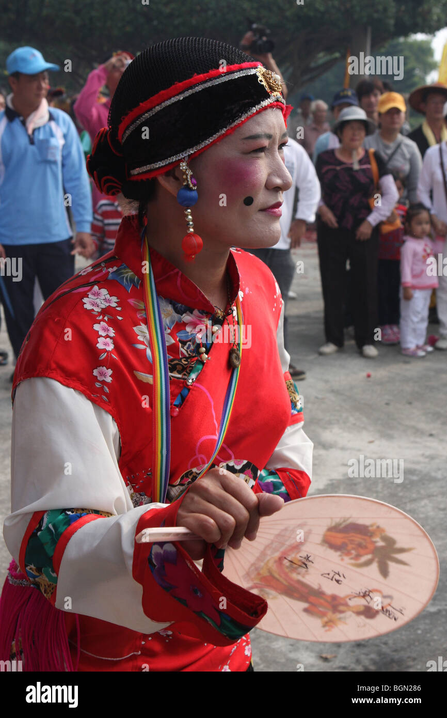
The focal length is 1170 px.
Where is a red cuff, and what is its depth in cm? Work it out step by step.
Position in the image: (191, 588)
Edge pixels: (136, 533), (241, 635)
Span in the image = sqrt((241 - 136)^2 + (635 - 533)^2) = 146 px
Actual span: about 16.3 cm
Distance = focal length * actual span / span in the image = 1170 * 16.3 / 146 = 130.6 cm
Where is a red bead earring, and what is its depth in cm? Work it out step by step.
Position in the image: (188, 202)
Edge pixels: (185, 157), (191, 261)
Span in the image = sqrt((191 - 185)^2 + (261 - 157)^2) = 104 px
Actual span: about 13.4 cm
Distance = focal length * actual span / span in the image = 1170 * 13.4 / 104 = 150.8 cm
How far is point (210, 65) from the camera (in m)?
1.50
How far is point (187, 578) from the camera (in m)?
1.29
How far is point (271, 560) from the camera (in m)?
1.51
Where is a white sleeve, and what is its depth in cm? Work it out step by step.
Position in the image: (77, 481)
Edge pixels: (38, 377), (132, 629)
Span in the image = sqrt((132 - 38)^2 + (629 - 377)^2) = 269 px
Actual span: about 32.0 cm
Distance = focal length * actual span / span in the image = 1170 * 32.0 / 269 = 139.2 cm
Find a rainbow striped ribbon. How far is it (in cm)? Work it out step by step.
Position in the image: (164, 388)
Edge pixels: (145, 237), (164, 500)
Span in the image = sqrt((164 - 145)^2 + (500 - 237)^2) = 264 px
Actual span: about 33.5 cm
Distance = focal length * actual span / span in the image = 1170 * 33.5 / 264 = 148.5 cm
